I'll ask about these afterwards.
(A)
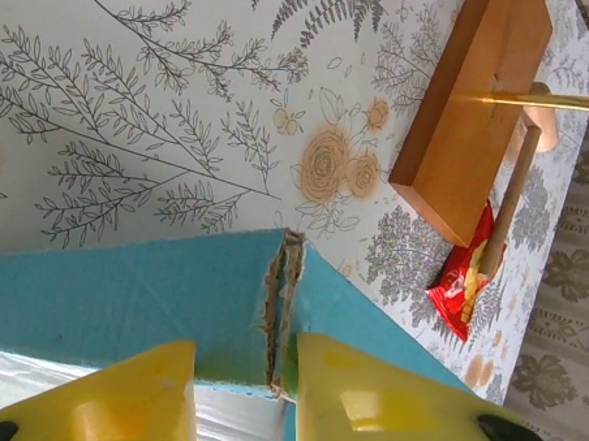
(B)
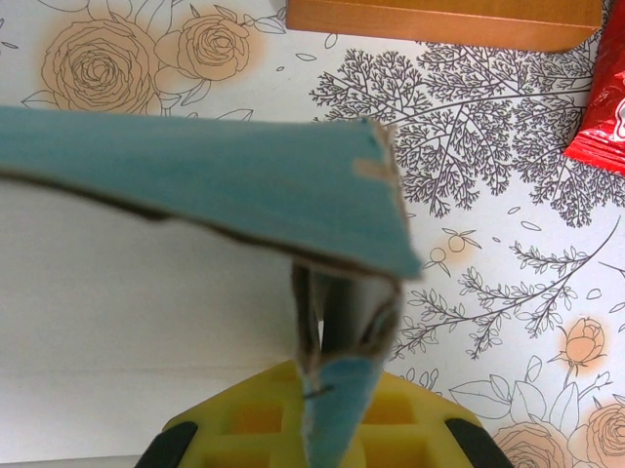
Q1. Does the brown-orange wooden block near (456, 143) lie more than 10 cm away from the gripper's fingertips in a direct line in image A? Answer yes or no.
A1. yes

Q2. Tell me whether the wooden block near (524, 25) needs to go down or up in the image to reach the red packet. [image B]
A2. down

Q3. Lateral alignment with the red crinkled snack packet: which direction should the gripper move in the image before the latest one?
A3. right

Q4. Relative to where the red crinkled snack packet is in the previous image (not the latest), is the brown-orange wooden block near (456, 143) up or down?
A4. up

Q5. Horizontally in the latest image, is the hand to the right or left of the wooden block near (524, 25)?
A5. left

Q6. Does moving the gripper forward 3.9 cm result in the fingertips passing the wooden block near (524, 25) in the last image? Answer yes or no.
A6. no

